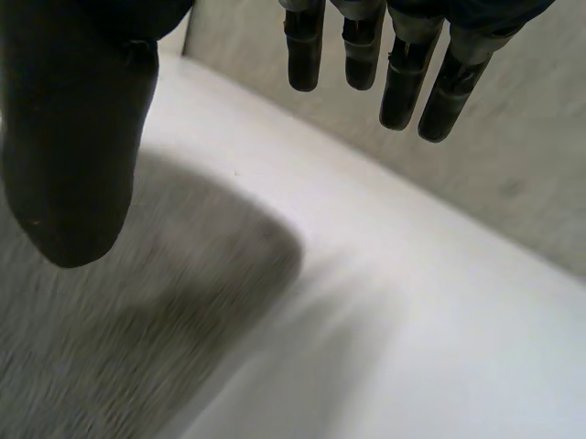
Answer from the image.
Is pixel 482,231 located more distant from the camera compared to pixel 502,316? (Y/N)
Y

How far does pixel 482,231 sit from pixel 536,223? Round it.
approximately 4 inches

How far does pixel 576,174 lie from the point of view of this shot? Round it.
approximately 20 inches

delta depth pixel 345,140 vs pixel 451,380? Round it.
approximately 16 inches

